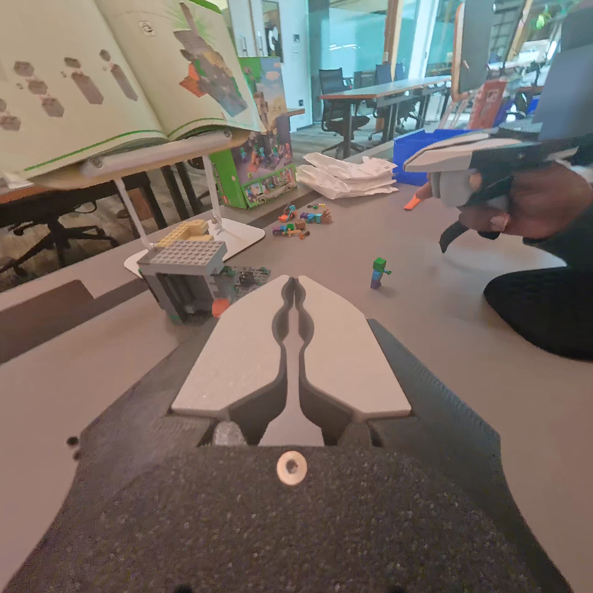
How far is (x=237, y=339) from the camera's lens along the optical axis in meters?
0.085

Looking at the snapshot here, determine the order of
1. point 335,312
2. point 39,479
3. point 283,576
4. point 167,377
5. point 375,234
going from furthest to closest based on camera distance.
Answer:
point 375,234 > point 39,479 > point 335,312 > point 167,377 > point 283,576

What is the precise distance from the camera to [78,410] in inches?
9.54

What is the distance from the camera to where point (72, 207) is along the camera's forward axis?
1390 mm

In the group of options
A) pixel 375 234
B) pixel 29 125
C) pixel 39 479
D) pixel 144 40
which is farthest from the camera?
pixel 375 234

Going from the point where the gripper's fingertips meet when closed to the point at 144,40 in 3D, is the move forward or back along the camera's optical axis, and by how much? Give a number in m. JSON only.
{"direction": "forward", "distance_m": 0.167}

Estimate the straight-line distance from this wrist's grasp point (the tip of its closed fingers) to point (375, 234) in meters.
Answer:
0.363

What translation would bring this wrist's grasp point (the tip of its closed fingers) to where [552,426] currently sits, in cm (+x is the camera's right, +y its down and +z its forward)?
(20.7, 11.4, 5.6)

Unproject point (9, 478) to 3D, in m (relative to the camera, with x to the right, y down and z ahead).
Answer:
(-0.233, 0.148, 0.201)

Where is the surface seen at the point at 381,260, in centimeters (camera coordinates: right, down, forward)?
(11.0, -4.6, 32.0)

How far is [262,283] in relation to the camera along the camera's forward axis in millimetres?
368

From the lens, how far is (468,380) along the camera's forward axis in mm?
234

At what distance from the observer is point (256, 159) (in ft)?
1.853

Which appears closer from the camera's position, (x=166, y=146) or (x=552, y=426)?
(x=552, y=426)

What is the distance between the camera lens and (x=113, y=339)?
31.1cm

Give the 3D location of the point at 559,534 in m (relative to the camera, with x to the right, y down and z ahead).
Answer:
(0.164, 0.148, 0.155)

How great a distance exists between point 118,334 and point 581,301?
53.9 centimetres

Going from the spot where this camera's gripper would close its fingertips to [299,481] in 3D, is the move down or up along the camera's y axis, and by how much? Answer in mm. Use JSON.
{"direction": "down", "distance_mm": 45}

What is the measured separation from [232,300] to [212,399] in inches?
9.80

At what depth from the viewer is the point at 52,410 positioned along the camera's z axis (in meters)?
0.244

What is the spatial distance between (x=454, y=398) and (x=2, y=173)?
1.352 feet

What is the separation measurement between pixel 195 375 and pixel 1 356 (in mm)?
404

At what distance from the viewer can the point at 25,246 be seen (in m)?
2.190

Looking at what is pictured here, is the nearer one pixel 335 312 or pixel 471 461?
pixel 471 461

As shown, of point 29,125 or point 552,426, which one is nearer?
point 552,426

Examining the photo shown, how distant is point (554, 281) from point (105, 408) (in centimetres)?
51.0

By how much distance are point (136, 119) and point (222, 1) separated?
5598 millimetres
